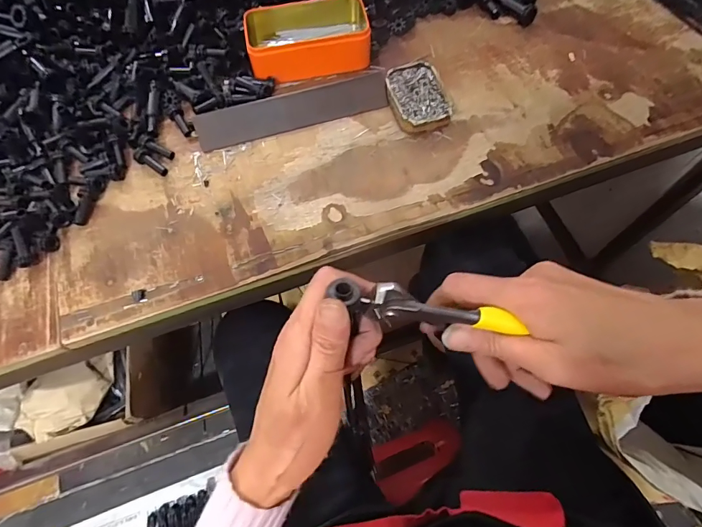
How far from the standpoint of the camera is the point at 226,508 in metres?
0.229

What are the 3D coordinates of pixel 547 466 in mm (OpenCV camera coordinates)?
(195, 201, 408)

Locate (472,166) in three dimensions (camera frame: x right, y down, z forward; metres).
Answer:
(0.131, -0.104, 0.444)

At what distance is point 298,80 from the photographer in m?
0.498

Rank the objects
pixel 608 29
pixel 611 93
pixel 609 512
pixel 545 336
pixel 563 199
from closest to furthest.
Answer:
1. pixel 545 336
2. pixel 609 512
3. pixel 611 93
4. pixel 608 29
5. pixel 563 199

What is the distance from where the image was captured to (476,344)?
9.36 inches

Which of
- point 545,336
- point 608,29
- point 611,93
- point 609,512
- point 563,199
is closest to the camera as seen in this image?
point 545,336

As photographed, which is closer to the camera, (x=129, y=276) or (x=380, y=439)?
(x=129, y=276)

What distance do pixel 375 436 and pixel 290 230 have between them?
29.80 inches

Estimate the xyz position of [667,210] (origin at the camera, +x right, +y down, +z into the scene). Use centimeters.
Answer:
(57.1, -9.7, 74.2)

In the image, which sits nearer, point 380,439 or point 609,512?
point 609,512

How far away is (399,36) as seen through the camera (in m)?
0.524

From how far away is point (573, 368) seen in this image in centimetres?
21.2

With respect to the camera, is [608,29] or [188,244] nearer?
[188,244]

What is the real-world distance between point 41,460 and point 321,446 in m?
0.956

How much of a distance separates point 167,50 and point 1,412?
1.973 feet

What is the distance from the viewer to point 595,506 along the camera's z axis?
0.386 metres

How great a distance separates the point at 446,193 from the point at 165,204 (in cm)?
29.5

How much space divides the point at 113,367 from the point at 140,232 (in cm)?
59.2

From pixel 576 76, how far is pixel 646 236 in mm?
486

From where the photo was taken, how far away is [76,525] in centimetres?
93.0

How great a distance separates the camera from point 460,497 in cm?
44.8

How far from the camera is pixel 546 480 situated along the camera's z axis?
407mm
